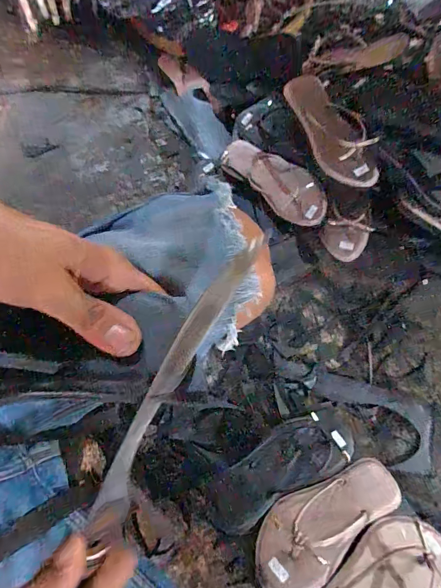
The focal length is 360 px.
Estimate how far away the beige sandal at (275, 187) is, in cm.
67.6
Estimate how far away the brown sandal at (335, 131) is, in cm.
63.3
